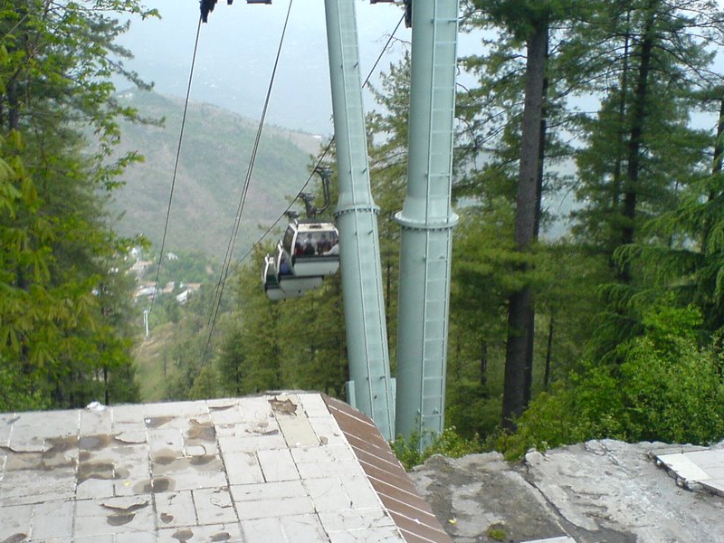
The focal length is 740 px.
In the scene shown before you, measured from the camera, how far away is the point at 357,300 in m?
10.0

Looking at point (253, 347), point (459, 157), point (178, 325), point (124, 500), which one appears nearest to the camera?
point (124, 500)

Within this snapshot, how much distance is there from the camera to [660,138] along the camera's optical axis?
14.5 meters

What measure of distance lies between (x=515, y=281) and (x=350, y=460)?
33.8 feet

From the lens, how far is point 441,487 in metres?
5.74

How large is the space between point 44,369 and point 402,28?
851cm

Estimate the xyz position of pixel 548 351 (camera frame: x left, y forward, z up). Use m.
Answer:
(-5.82, 23.34, -2.50)

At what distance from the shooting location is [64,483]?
13.3ft

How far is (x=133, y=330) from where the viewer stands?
29.8 meters

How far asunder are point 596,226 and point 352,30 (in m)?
9.19

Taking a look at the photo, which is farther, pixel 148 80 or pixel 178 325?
pixel 178 325

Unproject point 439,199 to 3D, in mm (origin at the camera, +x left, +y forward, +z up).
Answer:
(-965, 9299, 901)

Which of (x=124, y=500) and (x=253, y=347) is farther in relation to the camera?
(x=253, y=347)

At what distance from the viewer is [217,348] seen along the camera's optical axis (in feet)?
110

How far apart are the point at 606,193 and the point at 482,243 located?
3.68 m

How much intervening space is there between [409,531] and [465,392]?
56.3 feet

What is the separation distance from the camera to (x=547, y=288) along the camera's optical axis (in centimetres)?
1517

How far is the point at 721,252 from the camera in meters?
9.16

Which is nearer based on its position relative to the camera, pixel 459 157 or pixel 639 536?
pixel 639 536

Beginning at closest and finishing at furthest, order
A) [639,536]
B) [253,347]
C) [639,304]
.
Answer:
1. [639,536]
2. [639,304]
3. [253,347]

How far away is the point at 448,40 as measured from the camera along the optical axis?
871cm

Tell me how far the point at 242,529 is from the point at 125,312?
84.8 feet

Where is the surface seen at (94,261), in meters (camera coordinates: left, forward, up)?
(8.17, 22.11, 0.32)
